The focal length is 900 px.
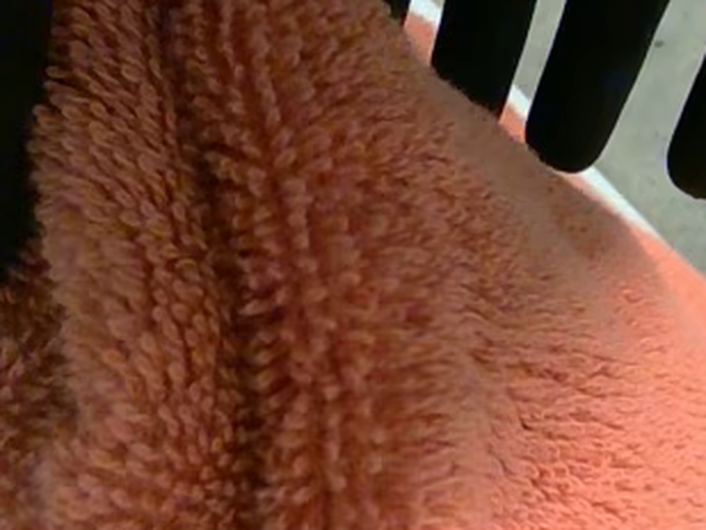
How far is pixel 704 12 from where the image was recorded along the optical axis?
675 mm

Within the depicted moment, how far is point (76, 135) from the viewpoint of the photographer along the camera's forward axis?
0.08m

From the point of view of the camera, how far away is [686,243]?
66.2 cm

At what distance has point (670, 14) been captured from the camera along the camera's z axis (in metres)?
0.69

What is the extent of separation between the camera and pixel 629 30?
130 mm

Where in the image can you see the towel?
[382,442]

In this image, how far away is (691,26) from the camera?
680mm
